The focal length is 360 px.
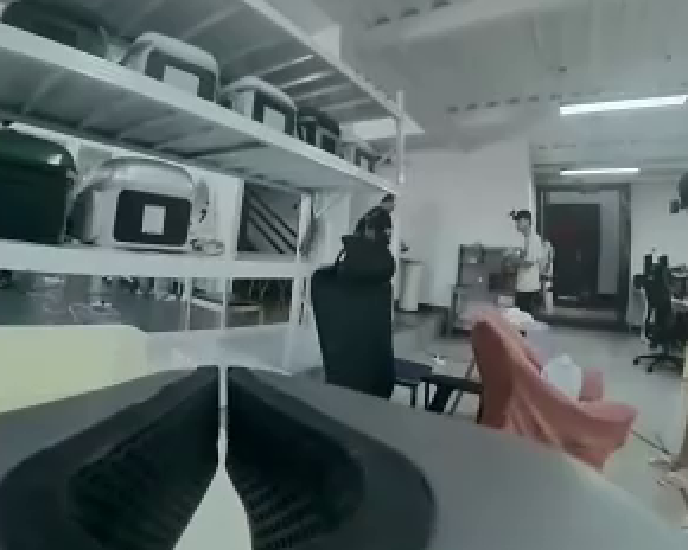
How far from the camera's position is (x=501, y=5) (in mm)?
2047

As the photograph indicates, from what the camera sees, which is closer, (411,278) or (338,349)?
(338,349)

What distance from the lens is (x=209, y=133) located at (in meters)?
1.077

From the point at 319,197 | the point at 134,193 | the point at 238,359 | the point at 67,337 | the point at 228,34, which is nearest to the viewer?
the point at 67,337

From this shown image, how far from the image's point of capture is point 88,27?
0.602 metres

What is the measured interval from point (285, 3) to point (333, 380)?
236.9 centimetres

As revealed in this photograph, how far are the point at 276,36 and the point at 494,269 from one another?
470.6cm

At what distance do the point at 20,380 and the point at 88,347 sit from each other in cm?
13.4

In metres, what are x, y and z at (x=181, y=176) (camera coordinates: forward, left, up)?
(0.922, 0.457, 0.274)

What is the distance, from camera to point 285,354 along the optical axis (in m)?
1.569

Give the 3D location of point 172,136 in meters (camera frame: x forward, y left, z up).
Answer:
(1.097, 0.595, 0.484)

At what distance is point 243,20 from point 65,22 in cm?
60.9

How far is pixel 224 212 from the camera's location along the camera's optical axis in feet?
11.842

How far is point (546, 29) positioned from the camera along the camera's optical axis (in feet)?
7.963

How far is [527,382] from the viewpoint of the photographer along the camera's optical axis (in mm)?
1410

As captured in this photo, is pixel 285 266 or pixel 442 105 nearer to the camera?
pixel 285 266

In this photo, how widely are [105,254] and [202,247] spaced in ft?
1.624

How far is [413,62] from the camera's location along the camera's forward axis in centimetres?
308.5

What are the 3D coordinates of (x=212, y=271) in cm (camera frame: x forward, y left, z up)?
(89.4, 33.6, 0.1)

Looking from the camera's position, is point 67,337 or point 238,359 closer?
point 67,337

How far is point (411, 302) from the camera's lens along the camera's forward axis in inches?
207.23

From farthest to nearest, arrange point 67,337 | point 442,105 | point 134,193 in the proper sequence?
1. point 442,105
2. point 134,193
3. point 67,337

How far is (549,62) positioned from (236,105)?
3264 mm
